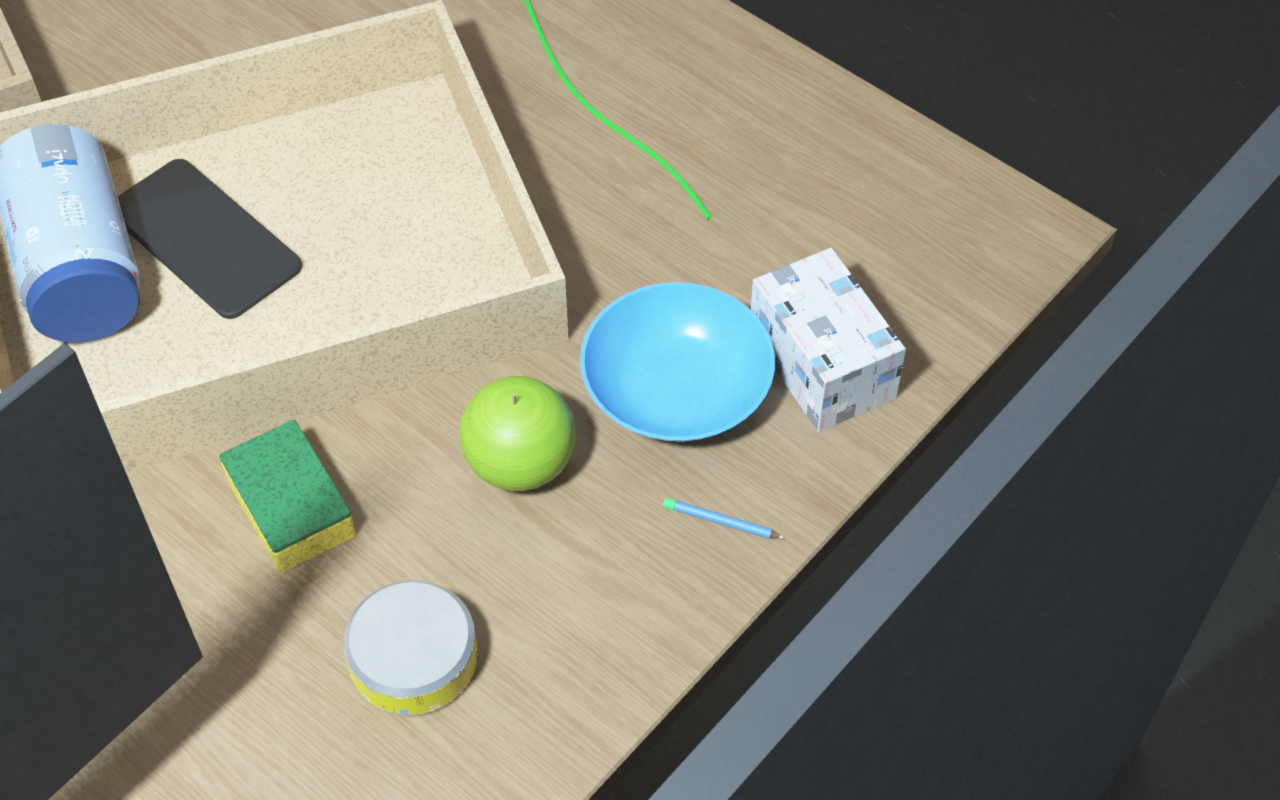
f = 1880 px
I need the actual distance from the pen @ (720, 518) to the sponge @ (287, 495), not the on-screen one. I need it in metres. ~0.30 m
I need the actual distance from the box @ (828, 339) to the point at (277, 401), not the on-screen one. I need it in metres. ~0.39 m
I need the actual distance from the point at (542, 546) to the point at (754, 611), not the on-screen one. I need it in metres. ~0.15 m
